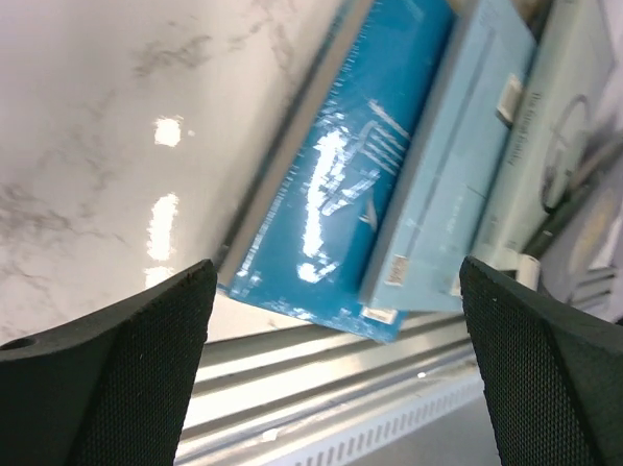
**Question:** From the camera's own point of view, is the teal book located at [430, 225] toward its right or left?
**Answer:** right

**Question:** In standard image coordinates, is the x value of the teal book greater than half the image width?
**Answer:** yes

